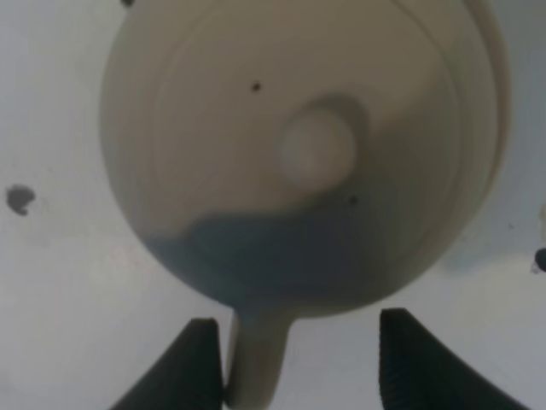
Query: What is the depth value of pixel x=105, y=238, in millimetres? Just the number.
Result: 172
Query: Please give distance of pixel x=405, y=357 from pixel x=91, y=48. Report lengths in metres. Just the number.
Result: 0.124
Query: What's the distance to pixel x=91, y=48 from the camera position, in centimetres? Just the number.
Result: 15.6
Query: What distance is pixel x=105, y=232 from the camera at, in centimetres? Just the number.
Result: 17.2
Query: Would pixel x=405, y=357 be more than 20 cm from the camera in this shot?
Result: No.
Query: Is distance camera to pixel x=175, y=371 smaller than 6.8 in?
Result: Yes.
